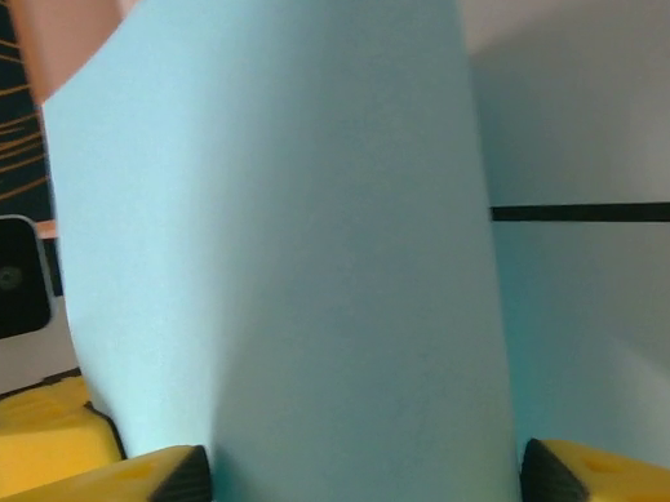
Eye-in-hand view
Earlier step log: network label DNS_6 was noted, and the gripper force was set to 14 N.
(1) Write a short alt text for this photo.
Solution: Close-up from a gripper camera of a pale blue sheet curving in front of a white surface crossed by a black line.
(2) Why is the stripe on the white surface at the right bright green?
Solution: It isn't green; the stripe is black.
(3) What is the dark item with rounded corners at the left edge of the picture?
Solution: It is a flat black object with a lighter rim and a small round mark on it, only partly in view.
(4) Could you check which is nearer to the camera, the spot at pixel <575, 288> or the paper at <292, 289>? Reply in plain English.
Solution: Between the spot at pixel <575, 288> and the paper at <292, 289>, the one that comes first in depth is the paper at <292, 289>.
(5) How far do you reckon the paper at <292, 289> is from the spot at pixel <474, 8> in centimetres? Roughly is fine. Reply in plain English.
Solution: The segment joining the paper at <292, 289> and the spot at pixel <474, 8> has a length of 9 cm.
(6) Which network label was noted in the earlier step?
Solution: The network label noted was DNS_6.
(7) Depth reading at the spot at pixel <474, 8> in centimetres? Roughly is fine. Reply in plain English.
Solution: The distance between the lens and the spot at pixel <474, 8> is 13 cm.
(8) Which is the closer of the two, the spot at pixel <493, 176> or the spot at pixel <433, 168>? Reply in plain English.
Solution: Between the spot at pixel <493, 176> and the spot at pixel <433, 168>, the one that comes first in depth is the spot at pixel <433, 168>.
